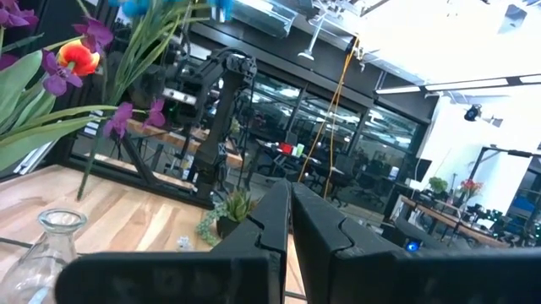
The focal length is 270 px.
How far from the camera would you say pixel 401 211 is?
357.9 centimetres

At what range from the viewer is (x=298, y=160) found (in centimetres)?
425.7

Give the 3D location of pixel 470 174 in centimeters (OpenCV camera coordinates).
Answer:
(277.8, 33.8, 379.3)

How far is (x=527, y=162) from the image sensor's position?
326.7 cm

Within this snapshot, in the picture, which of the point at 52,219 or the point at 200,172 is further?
the point at 200,172

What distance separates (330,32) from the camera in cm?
419.0

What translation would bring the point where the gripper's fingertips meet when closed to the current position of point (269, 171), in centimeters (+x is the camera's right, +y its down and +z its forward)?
(-1.3, 30.0, 411.4)

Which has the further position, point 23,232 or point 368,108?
point 368,108

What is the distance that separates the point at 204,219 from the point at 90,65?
43.7 cm

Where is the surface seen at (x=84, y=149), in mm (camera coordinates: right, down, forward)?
(-499, 0, 744)

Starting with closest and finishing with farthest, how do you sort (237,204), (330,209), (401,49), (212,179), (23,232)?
(330,209)
(23,232)
(237,204)
(212,179)
(401,49)

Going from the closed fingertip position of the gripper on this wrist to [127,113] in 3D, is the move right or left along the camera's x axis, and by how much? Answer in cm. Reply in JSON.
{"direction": "left", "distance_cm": 13.8}

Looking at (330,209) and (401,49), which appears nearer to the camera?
(330,209)

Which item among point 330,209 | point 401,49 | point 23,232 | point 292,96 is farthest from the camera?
point 292,96

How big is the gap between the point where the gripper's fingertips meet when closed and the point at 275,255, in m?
0.054

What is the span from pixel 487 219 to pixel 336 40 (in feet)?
10.103

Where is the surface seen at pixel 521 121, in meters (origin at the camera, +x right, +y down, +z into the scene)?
(3.257, -0.371, 3.537)

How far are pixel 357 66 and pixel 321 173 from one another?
183.0cm

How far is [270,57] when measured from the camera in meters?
4.301

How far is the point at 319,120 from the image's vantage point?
4507 millimetres

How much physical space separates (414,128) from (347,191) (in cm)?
157.5

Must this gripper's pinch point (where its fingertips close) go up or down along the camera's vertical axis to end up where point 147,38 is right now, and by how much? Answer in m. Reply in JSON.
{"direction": "up", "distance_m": 0.151}

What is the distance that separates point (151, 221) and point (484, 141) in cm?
462.6

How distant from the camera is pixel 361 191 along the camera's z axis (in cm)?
467.5

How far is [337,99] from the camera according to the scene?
4.499 m

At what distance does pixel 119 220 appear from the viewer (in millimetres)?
525

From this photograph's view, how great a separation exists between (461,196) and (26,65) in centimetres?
403.1
